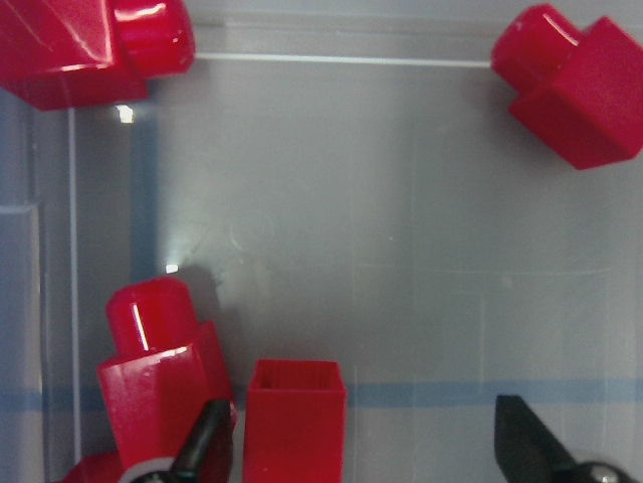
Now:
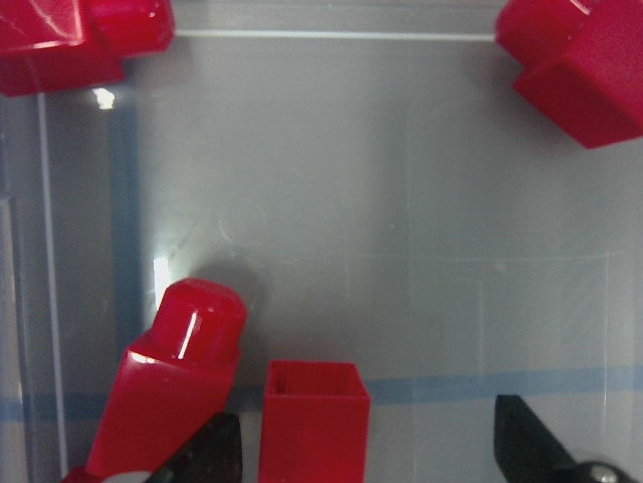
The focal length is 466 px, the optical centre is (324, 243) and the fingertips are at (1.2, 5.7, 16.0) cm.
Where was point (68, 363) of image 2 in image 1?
[86, 359]
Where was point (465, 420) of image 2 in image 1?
[466, 425]
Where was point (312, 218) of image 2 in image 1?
[318, 229]
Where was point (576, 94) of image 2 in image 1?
[566, 119]
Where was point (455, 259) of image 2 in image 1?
[456, 271]
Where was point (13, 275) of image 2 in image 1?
[39, 275]
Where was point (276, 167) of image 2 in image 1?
[285, 180]
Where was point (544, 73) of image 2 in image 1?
[536, 100]
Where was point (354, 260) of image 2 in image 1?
[356, 269]
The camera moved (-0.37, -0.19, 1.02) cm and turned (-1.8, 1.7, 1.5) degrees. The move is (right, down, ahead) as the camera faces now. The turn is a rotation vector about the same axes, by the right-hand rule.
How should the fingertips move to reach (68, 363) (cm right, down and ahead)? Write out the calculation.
Same point in image 1: (86, 359)
Lens distortion: small, but there's too little parallax to triangulate reliably
Depth by eye ≈ 16.3 cm
Right of the camera = (x - centre x) · depth / focal length = (68 - 324) · 16.3 / 466 = -9.0 cm
Down from the camera = (y - centre y) · depth / focal length = (363 - 243) · 16.3 / 466 = 4.2 cm
Offset = (right, down, depth) - fingertips = (-9.0, 4.2, 16.3) - (1.2, 5.7, 16.0) = (-10.2, -1.5, 0.3) cm
If I closed now, would that point be between the fingertips? no
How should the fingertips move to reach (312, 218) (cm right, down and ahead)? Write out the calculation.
Same point in image 1: (318, 229)
Lens distortion: small
Corrected for the turn = (318, 229) rotated by (1.8, -1.7, -1.5) degrees = (304, 215)
Parallax in x = 304 - 312 = -8 px, too small to triangulate
Depth by eye ≈ 17.1 cm
Right of the camera = (x - centre x) · depth / focal length = (312 - 324) · 17.1 / 466 = -0.4 cm
Down from the camera = (y - centre y) · depth / focal length = (218 - 243) · 17.1 / 466 = -0.9 cm
Offset = (right, down, depth) - fingertips = (-0.4, -0.9, 17.1) - (1.2, 5.7, 16.0) = (-1.6, -6.6, 1.1) cm
If I closed now, would that point be between the fingertips? no
